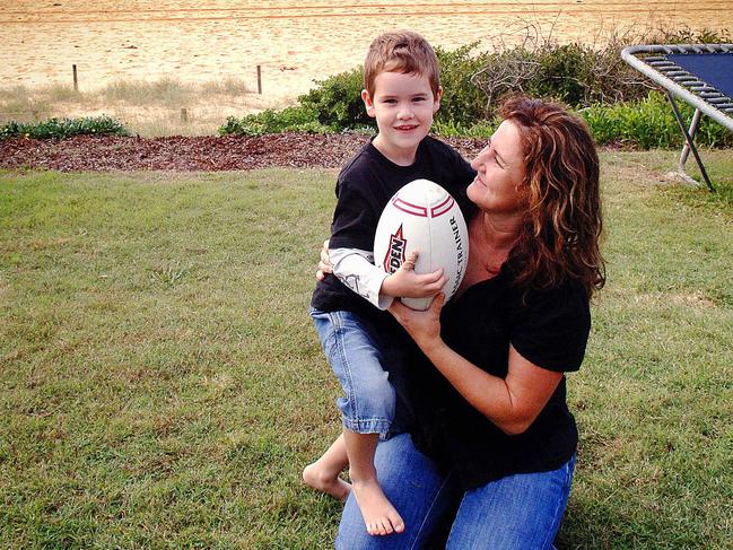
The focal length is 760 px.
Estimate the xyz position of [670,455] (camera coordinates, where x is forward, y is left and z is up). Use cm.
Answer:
(353, -141, -84)

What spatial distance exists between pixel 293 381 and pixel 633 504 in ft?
6.17

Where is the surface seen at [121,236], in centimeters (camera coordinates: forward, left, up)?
(656, 212, 33)

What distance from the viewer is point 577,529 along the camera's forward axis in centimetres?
312

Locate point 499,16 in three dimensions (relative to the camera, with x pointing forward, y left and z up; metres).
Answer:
(28.47, -4.99, 9.68)

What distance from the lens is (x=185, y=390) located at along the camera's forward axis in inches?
163

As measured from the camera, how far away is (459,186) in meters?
3.03

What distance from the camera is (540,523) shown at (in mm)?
2549

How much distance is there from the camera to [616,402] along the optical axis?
13.0 ft

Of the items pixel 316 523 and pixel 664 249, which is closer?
pixel 316 523

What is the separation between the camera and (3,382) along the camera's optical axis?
4202 millimetres

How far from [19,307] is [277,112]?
30.1 ft

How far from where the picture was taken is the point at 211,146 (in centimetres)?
1018

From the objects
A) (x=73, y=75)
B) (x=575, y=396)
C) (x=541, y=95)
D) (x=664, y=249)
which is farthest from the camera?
(x=73, y=75)

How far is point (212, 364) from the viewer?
14.5 feet

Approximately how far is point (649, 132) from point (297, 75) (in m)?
13.7

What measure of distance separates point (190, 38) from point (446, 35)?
9.53 meters

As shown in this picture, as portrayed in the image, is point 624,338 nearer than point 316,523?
No

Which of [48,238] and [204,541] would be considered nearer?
[204,541]

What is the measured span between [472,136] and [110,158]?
4772 millimetres

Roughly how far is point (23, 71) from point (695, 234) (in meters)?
21.1

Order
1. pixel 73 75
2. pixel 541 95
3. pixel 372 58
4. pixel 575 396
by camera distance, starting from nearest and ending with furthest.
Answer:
1. pixel 372 58
2. pixel 575 396
3. pixel 541 95
4. pixel 73 75

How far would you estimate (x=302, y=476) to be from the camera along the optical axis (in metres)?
3.42
